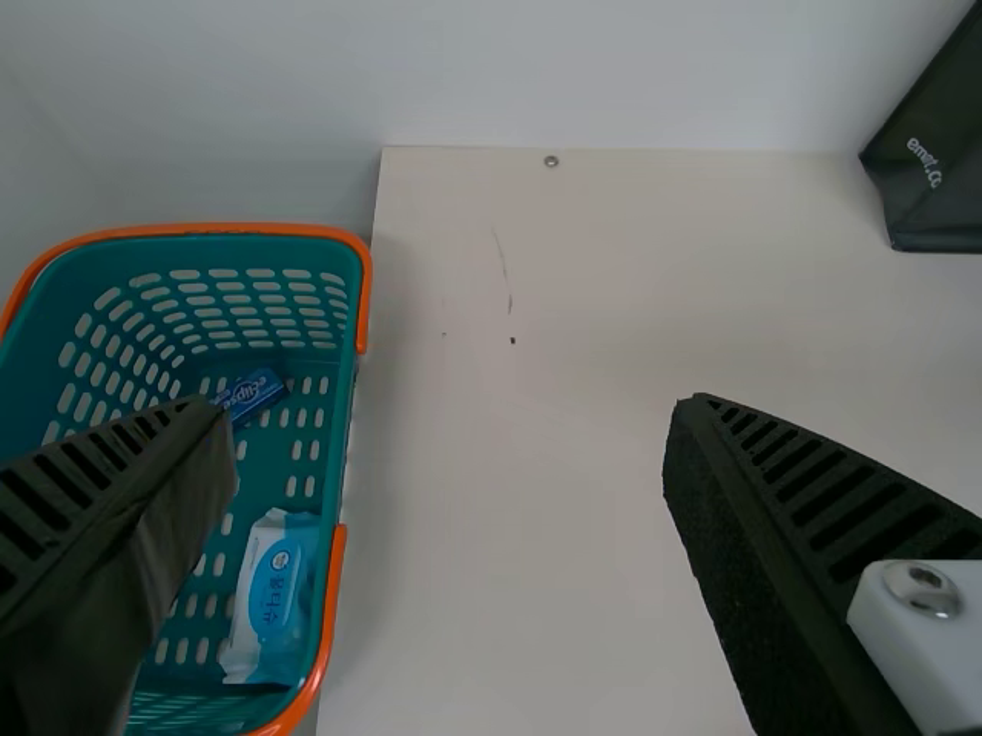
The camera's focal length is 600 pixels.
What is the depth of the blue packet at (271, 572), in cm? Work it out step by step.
Real size ~ 14.4 cm
Opposite edges: (259, 683), (278, 510)
Size in pixels = sqrt((278 - 259)**2 + (683 - 510)**2) = 174 px
Depth = focal length * real size / size in pixels = 600 * 14.4 / 174 = 49.7 cm
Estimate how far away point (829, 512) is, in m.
0.08
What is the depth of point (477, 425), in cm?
47.2
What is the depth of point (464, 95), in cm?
55.3
